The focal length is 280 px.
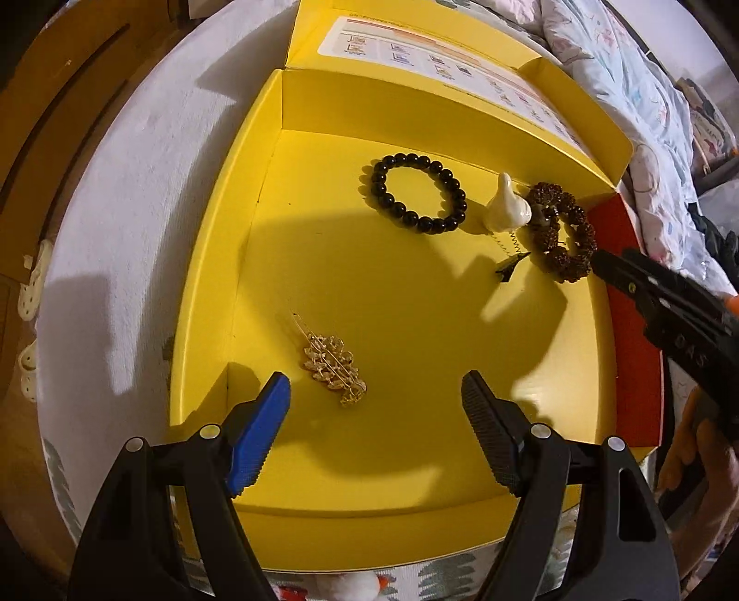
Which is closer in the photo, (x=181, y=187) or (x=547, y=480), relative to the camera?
(x=547, y=480)

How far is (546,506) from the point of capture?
0.143ft

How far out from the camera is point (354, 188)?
174mm

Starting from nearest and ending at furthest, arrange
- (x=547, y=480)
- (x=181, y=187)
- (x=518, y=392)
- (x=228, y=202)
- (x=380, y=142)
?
1. (x=547, y=480)
2. (x=228, y=202)
3. (x=181, y=187)
4. (x=518, y=392)
5. (x=380, y=142)

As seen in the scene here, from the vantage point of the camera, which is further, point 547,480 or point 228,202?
point 228,202

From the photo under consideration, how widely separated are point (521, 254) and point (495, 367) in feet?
0.282

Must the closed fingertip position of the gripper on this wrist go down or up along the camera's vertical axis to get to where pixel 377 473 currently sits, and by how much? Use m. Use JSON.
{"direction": "down", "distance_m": 0.056}

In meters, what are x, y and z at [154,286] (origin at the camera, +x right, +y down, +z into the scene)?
(-0.119, -0.008, 0.124)

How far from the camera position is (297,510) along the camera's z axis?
11.7cm

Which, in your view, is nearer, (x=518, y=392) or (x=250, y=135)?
(x=250, y=135)

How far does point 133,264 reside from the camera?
0.123m

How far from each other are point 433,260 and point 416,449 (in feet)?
0.364

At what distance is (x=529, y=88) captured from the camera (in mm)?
250

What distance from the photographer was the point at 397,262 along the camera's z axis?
165mm

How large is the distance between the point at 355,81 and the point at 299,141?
0.060 meters

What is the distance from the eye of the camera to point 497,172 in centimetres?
21.2

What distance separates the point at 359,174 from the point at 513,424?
0.553 feet

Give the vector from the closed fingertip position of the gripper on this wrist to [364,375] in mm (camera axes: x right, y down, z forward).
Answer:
(-3, 3, 13)

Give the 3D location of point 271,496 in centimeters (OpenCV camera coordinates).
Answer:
(-5.2, 10.2, 11.7)

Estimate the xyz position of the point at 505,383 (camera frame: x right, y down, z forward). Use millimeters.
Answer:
(84, 52, 160)

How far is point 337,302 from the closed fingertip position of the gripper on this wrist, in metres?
0.044

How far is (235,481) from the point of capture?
2.39 inches

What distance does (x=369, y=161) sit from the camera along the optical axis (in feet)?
0.602

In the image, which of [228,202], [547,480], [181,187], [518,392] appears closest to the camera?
[547,480]

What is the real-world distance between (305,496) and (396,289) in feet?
0.410

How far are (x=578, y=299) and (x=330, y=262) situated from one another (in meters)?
0.205

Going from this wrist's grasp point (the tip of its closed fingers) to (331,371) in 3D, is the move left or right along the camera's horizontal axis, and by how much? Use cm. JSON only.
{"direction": "left", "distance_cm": 1.9}
